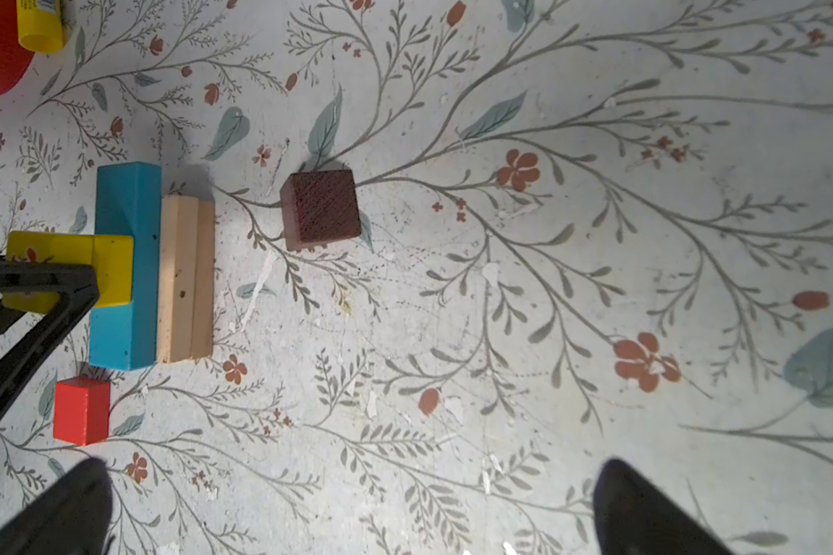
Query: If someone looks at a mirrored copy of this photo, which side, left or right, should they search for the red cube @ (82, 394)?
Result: right
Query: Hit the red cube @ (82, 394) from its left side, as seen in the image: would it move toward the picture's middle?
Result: yes
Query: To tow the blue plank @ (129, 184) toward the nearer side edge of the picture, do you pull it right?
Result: no
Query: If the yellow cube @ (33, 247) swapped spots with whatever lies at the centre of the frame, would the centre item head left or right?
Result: left
